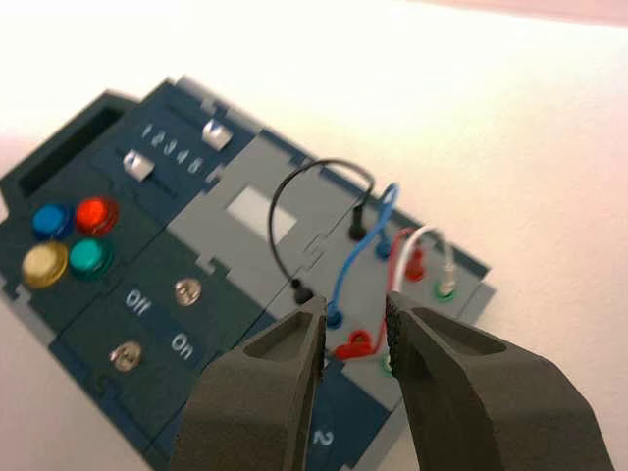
Prompt: I need the width of the red button at (97, 211). (Unit: cm)
Response: About 2.8 centimetres.

Prompt: Looking at this photo, what's the depth of the red button at (97, 211), in cm?
Response: About 29.9 centimetres.

